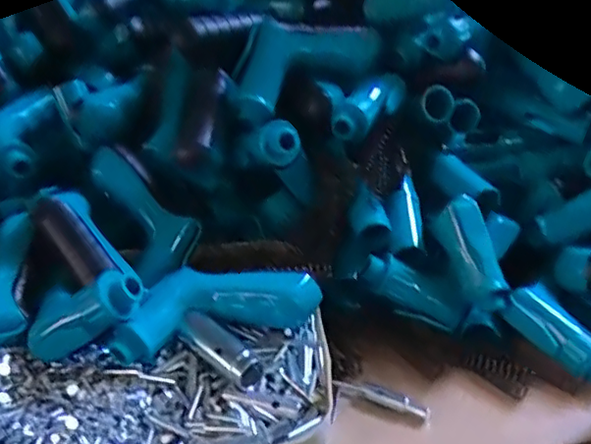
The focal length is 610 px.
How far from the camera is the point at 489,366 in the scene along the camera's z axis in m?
0.455

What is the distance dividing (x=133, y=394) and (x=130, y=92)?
0.268 meters

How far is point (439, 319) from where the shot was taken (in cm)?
47.3

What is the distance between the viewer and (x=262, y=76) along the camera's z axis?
0.486m

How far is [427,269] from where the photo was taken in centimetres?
47.4

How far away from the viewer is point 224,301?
411 mm

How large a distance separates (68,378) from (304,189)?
0.230m

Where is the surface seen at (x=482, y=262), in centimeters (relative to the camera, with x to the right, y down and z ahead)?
(13.9, 3.0, 45.1)

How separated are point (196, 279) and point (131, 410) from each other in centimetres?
10.1

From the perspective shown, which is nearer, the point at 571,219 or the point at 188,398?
the point at 188,398

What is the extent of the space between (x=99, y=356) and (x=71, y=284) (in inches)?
2.58

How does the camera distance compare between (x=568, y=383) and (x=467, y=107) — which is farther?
(x=467, y=107)

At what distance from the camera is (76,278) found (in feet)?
1.498

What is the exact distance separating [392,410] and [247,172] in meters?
0.216

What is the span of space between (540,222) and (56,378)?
0.386 m

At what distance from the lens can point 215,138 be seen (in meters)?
0.496

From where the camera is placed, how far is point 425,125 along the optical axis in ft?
1.817

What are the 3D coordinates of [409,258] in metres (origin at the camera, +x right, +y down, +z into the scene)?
(0.089, 0.029, 0.475)

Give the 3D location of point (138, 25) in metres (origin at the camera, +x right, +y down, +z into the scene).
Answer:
(-0.140, -0.176, 0.545)

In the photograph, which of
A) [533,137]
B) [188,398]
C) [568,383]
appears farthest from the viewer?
[533,137]

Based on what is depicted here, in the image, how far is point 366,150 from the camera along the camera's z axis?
0.481 meters

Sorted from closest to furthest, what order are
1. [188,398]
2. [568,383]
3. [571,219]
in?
[188,398] < [568,383] < [571,219]

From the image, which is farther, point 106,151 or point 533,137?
point 533,137
